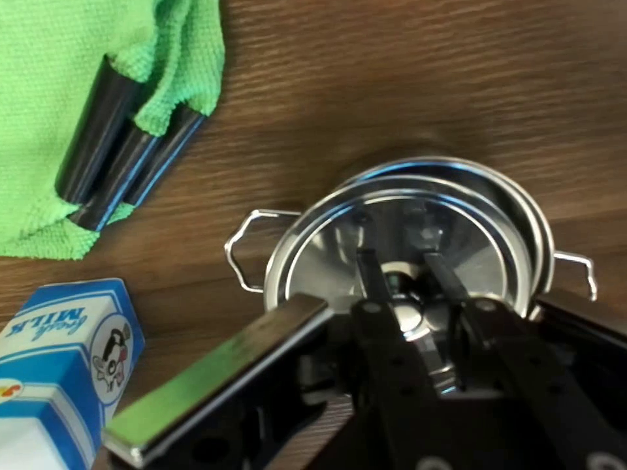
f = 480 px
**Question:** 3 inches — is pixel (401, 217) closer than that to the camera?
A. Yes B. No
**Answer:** B

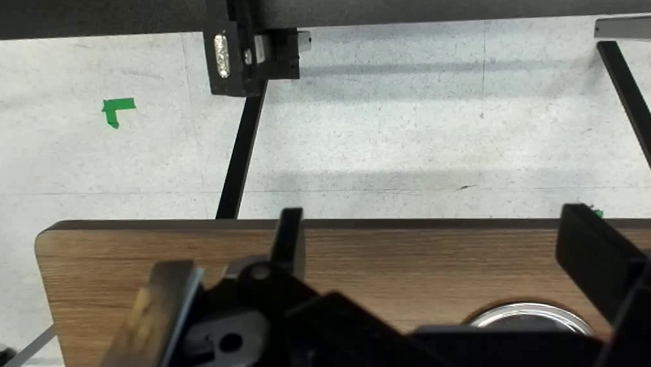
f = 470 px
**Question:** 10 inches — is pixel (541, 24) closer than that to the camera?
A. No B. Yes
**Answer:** A

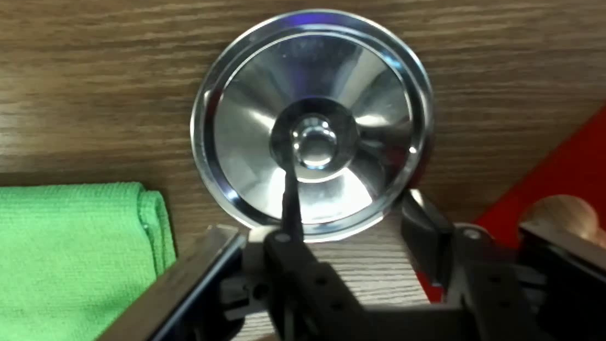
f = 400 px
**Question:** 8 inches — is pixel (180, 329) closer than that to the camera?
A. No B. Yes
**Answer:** B

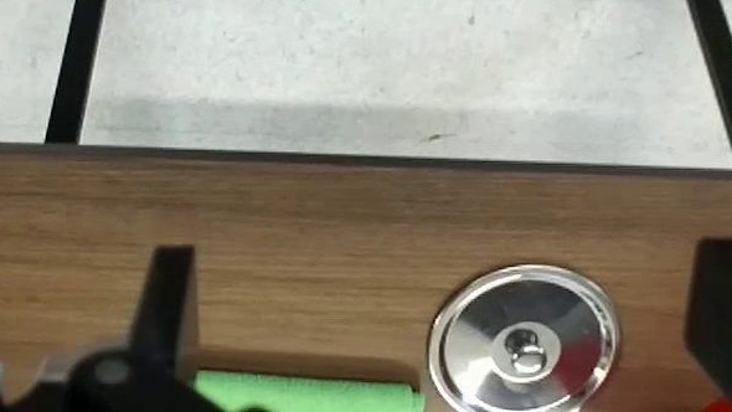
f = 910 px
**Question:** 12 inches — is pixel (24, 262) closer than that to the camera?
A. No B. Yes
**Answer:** A

